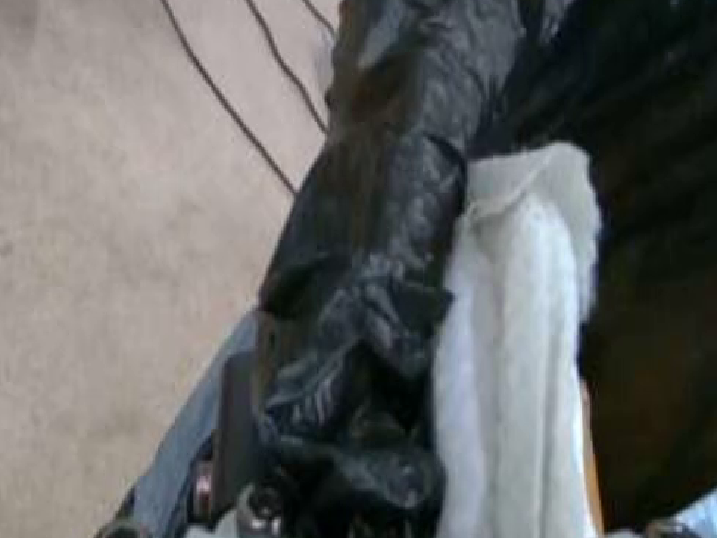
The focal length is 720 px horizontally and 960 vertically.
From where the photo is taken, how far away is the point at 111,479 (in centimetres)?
63.1

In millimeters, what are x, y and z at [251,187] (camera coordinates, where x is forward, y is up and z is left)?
(1053, 88, 158)

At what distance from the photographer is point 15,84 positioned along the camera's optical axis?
2.751 ft

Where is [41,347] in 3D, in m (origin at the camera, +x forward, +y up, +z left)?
(0.660, -0.056, 0.304)

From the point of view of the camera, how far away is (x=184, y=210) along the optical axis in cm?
92.1

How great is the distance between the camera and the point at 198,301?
2.758 ft

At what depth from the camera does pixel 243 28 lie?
1.324 m

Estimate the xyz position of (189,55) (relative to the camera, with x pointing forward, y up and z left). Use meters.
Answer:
(1.142, 0.254, 0.270)

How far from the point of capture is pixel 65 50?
0.940 m

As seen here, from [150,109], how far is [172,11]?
0.247 meters

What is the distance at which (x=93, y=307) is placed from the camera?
2.399 feet

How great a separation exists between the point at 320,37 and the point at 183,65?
1.557 feet

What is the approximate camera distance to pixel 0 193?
28.75 inches

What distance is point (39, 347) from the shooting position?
65.8 centimetres
